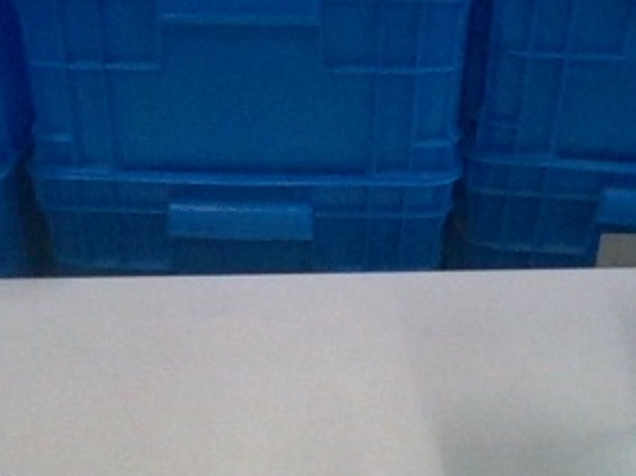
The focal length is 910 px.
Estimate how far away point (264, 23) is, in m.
0.58
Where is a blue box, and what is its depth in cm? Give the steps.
Position in the image: (295, 55)
Opposite edges: (21, 20), (466, 20)
Span in the image = 466 − 21 = 445 px
Real span ≈ 29.0 cm
Distance = focal length × real span / span in the image = 910 × 29.0 / 445 = 59.3 cm
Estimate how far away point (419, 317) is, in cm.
58.1
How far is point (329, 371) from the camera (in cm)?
53.3
